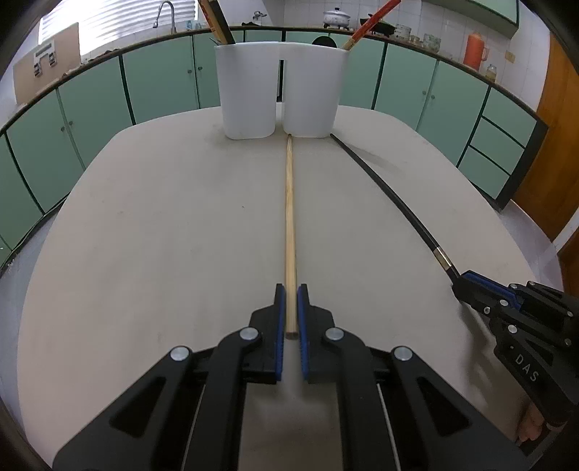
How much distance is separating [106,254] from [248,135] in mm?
209

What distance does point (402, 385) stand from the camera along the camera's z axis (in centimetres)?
5.2

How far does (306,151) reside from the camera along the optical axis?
242 millimetres

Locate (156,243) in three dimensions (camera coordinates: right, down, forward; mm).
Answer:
(-103, 4, 149)

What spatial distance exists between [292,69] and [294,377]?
0.898 ft

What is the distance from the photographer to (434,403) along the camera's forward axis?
0.045m

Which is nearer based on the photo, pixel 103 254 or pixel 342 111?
pixel 103 254

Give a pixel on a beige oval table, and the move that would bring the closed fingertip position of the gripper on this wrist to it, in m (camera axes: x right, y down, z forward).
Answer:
(163, 235), offset (-0.100, -0.037, 0.023)

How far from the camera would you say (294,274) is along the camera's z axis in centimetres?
13.9

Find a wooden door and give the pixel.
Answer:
(558, 145)

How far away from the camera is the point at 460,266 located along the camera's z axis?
14.8 cm

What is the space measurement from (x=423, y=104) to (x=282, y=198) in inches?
59.93

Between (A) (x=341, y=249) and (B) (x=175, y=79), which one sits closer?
(A) (x=341, y=249)

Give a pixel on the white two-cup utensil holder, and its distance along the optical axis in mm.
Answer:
(252, 94), 209 mm

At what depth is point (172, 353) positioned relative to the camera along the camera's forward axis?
6.4 centimetres

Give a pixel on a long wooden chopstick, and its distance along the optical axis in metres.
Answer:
(290, 217), 0.169 metres

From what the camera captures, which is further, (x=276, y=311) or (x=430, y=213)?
(x=430, y=213)

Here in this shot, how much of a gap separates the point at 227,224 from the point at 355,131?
247mm

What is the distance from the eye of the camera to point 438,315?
4.81 inches

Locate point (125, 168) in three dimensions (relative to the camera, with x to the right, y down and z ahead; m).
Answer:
(-0.213, -0.089, 0.218)

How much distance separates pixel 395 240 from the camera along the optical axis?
0.163 metres
